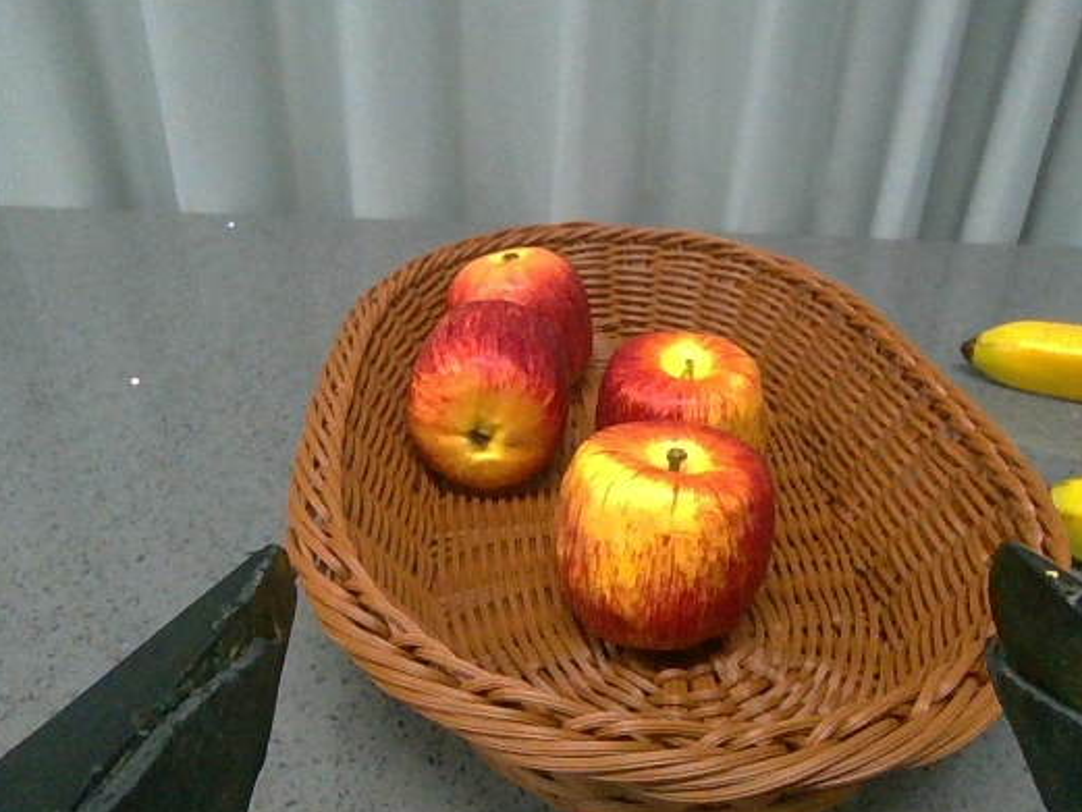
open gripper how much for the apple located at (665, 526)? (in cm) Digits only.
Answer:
6.3
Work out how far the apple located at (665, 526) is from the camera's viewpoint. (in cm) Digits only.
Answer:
22.8
